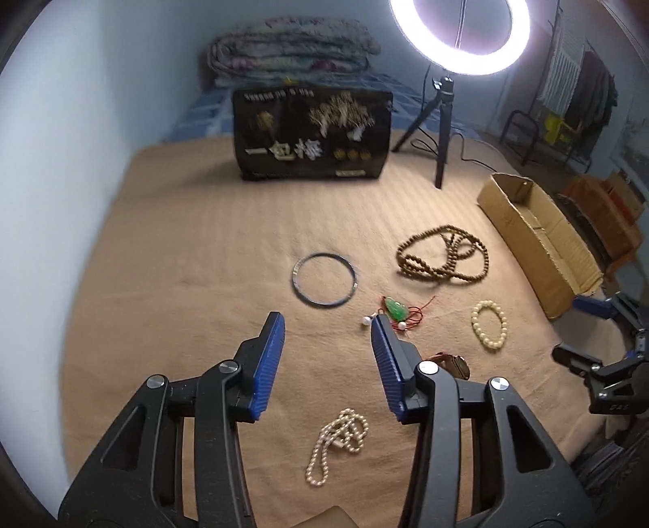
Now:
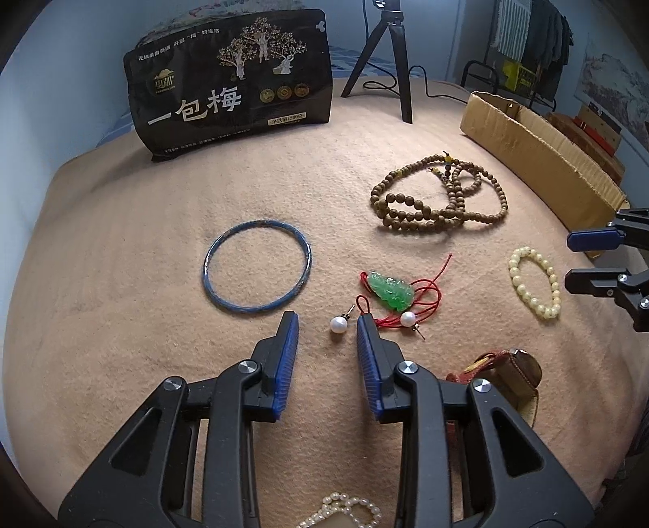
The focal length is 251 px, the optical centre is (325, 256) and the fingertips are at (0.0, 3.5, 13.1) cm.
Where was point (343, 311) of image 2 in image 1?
[369, 314]
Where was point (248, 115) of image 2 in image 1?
[324, 165]
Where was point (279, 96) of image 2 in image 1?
[348, 156]
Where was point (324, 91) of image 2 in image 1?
[381, 158]
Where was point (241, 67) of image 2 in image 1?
[325, 127]
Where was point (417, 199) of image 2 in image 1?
[424, 258]
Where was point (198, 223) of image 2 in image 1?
[287, 244]
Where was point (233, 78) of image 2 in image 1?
[318, 134]
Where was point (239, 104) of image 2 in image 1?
[319, 156]
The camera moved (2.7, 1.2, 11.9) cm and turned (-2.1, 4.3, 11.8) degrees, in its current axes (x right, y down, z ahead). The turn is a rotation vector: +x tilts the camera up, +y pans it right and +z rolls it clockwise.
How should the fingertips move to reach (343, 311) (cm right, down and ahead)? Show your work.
Same point in image 1: (369, 314)
Lens distortion: too large to triangulate
Depth ≈ 13.2 cm
Right of the camera = (x - centre x) · depth / focal length = (343 - 325) · 13.2 / 251 = 0.9 cm
Down from the camera = (y - centre y) · depth / focal length = (311 - 256) · 13.2 / 251 = 2.9 cm
From the fingertips = (right, down, depth) - fingertips = (0.9, 2.9, 13.2) - (0.0, 3.5, 13.1) = (0.9, -0.6, 0.1) cm
Would the fingertips close on that exact spot? yes
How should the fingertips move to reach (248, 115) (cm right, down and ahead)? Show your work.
Same point in image 1: (324, 165)
Lens distortion: too large to triangulate
Depth ≈ 23.9 cm
Right of the camera ≈ -8.6 cm
Down from the camera ≈ -15.8 cm
From the fingertips = (right, down, depth) - fingertips = (-8.6, -15.8, 23.9) - (0.0, 3.5, 13.1) = (-8.6, -19.3, 10.8) cm
Would the fingertips close on that exact spot? no
